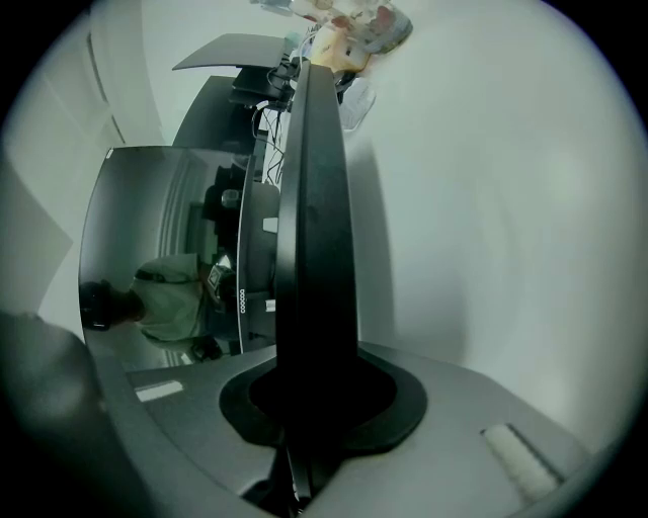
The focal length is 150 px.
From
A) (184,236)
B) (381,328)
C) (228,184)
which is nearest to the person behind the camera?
(381,328)

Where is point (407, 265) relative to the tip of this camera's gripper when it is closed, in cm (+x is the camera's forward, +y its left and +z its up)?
(0.7, -7.3, 4.9)

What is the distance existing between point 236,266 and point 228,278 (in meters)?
0.027

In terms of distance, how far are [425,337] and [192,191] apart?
39.8 centimetres

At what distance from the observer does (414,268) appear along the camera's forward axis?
0.355 feet

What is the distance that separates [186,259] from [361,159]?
1.019ft

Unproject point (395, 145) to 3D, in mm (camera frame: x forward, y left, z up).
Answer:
(114, -65, 107)

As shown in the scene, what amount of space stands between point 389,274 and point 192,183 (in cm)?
36.2

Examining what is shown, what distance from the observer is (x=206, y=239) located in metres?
0.235

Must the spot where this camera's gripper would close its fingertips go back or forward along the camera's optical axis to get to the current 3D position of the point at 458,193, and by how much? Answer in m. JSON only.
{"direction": "back", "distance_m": 0.029}

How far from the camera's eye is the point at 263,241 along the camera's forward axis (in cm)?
38.3

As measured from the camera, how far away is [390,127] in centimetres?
11.5

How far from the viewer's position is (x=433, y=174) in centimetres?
9.0

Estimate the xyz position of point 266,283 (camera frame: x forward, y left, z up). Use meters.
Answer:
(0.376, 0.149, -0.059)

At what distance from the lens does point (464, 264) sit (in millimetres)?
77

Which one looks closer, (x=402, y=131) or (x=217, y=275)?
(x=402, y=131)

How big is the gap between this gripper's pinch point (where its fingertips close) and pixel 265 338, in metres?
0.313

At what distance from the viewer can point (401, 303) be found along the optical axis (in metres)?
0.117

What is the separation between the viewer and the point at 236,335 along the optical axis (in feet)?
0.811

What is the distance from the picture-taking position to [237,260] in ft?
0.871

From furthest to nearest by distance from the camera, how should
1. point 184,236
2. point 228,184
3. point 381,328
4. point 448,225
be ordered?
point 228,184, point 184,236, point 381,328, point 448,225

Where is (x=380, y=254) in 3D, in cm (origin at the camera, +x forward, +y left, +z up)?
(13.7, -5.1, 0.6)

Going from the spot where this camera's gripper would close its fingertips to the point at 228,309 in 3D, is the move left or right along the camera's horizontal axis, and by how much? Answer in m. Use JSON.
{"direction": "left", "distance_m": 0.170}

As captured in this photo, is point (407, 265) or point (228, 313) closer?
point (407, 265)

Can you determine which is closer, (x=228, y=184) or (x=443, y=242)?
(x=443, y=242)

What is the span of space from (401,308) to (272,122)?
40.45 inches

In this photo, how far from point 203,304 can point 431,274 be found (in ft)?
1.062
